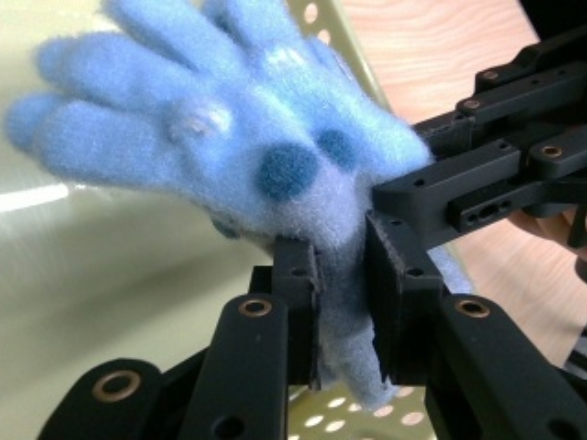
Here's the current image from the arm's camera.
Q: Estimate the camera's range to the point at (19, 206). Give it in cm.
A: 17.0 centimetres
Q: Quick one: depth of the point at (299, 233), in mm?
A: 91 millimetres
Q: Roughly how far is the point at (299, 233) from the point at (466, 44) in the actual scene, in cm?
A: 43.8 centimetres
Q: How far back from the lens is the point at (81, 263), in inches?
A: 7.0 inches
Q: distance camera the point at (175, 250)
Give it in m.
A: 0.199 metres
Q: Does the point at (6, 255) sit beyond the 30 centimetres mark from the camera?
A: No
